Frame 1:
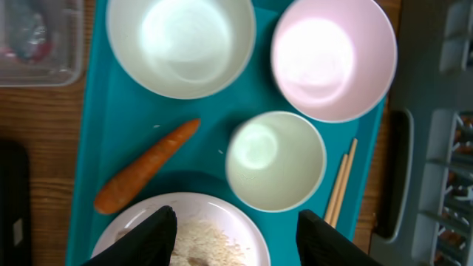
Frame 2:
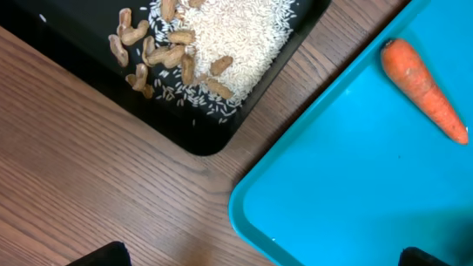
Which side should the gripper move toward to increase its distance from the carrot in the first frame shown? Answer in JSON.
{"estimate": "right"}
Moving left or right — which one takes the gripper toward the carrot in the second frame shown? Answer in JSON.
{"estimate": "right"}
